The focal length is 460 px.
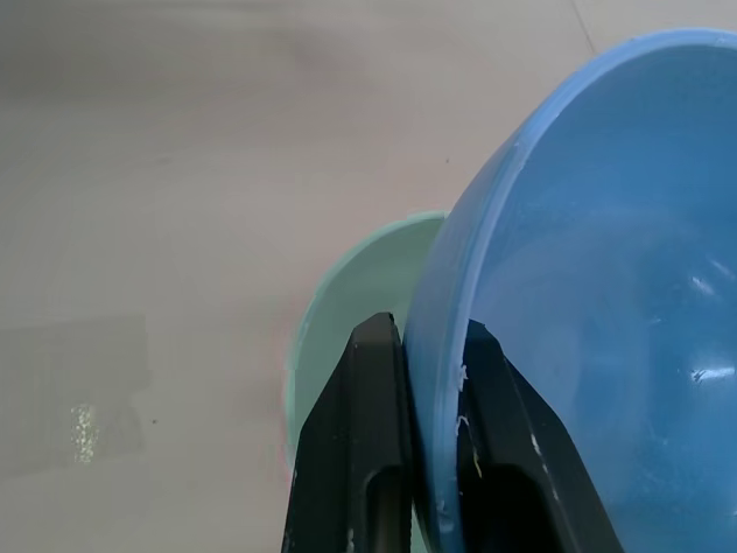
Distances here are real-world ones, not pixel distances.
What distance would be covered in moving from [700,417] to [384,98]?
0.223 m

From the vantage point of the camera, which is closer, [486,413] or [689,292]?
[486,413]

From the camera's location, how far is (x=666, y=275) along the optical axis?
13.9 centimetres

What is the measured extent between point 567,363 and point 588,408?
0.055 feet

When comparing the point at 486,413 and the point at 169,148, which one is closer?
the point at 486,413

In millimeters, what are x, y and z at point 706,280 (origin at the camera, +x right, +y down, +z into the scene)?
(104, 1, 141)

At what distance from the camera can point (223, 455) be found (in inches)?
7.41

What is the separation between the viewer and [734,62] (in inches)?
3.26

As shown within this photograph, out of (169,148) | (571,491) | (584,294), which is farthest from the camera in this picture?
(169,148)

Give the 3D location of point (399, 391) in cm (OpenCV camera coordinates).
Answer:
(0.4, 1.6, 6.5)

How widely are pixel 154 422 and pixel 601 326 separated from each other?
0.172 meters

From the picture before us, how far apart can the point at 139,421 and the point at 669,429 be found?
0.632 ft

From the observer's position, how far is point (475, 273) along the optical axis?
2.45 inches

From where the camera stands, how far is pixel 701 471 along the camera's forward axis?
0.139 m

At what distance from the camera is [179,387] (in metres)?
0.194

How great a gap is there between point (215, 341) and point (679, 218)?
0.586ft

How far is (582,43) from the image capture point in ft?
1.149

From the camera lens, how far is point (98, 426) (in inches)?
7.19

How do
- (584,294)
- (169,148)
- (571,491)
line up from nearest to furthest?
(571,491)
(584,294)
(169,148)

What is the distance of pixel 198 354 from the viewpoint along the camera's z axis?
0.199m

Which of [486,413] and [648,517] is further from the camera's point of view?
[648,517]

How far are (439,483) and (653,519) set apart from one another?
0.371ft

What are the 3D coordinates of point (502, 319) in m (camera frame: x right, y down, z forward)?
(0.034, 0.011, 0.118)
